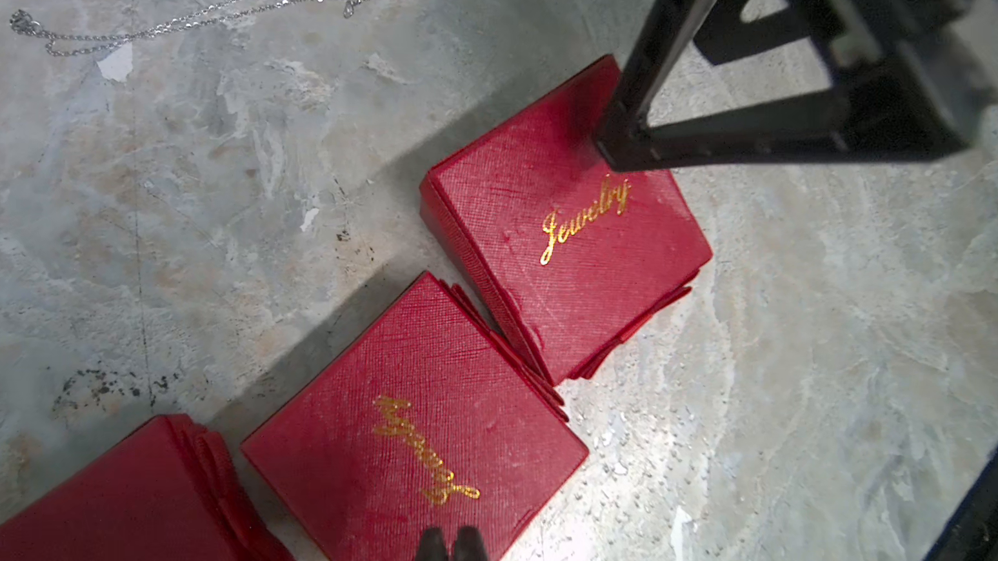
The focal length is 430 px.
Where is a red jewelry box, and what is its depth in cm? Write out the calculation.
Position in the image: (577, 246)
Endpoints: (507, 121), (640, 325)
Span in pixels = √((640 - 507)² + (325 - 121)²) = 244 px
Physical span ≈ 8.9 cm
Distance from the camera = focal length × physical span / span in pixels = 430 × 8.9 / 244 = 15.7 cm
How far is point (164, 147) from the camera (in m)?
0.193
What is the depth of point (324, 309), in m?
0.187
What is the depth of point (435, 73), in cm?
21.6
